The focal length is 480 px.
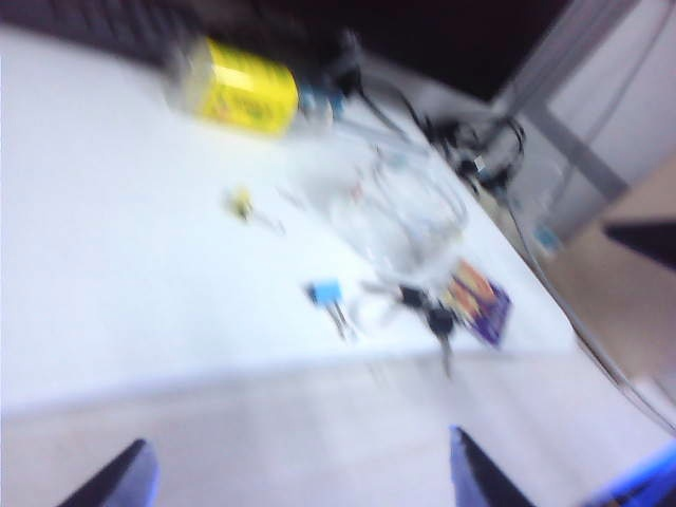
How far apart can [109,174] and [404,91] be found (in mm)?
559

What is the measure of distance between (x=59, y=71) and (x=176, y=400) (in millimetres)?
271

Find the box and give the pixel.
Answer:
(406, 206)

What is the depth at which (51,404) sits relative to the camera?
0.699ft

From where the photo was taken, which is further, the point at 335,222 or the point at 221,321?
the point at 335,222

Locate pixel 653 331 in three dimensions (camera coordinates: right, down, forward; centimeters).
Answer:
(39.4, 9.8, 62.0)

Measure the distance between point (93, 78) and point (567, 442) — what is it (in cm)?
55.7

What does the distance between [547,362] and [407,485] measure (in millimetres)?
307

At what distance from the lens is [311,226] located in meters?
0.409

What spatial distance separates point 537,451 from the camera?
461 millimetres

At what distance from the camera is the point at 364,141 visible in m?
0.603

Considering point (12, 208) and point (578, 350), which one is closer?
point (12, 208)

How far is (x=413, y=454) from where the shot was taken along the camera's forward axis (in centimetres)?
37.8

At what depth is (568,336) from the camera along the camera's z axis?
532 mm

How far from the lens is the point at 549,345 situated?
0.493m

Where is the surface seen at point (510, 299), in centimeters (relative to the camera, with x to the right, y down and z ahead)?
(17.3, 4.7, 50.8)

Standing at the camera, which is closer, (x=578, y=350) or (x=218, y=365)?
(x=218, y=365)

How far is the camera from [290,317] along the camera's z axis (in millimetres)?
323
